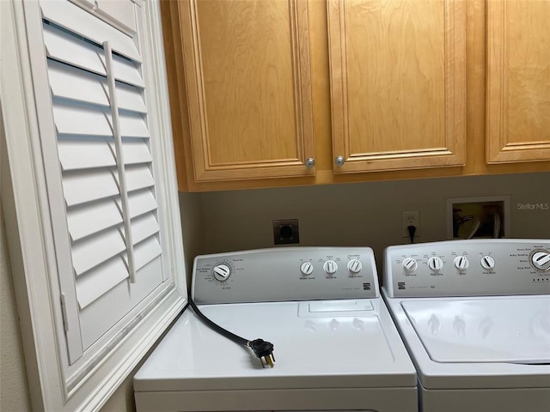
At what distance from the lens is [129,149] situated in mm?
1000

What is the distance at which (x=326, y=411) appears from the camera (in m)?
0.90

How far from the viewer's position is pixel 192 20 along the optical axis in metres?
1.22

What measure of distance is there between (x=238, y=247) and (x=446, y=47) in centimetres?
98

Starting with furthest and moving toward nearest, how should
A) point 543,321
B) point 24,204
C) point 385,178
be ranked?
1. point 385,178
2. point 543,321
3. point 24,204

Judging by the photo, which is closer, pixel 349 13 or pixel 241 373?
pixel 241 373

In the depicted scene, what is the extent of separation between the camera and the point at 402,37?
1200 mm

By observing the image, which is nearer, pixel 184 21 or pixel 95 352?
pixel 95 352

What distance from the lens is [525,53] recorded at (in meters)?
1.18

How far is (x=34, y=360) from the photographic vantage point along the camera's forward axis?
2.07 feet

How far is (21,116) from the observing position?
2.04ft

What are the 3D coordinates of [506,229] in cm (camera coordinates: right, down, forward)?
(85, 9, 156)

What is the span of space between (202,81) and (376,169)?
57 cm

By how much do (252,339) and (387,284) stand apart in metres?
0.47

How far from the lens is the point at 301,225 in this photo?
163 centimetres

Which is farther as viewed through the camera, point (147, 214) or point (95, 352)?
point (147, 214)

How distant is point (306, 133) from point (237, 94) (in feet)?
0.76

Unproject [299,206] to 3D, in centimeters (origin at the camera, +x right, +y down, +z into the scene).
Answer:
(9, 0, 163)

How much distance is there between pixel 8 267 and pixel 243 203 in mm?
1067

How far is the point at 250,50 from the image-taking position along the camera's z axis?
1.23 meters

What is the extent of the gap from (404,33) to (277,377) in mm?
965

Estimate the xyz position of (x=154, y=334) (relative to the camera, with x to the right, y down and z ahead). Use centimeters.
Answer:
(-30, 32, 106)

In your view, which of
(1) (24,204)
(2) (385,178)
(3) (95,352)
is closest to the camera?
(1) (24,204)
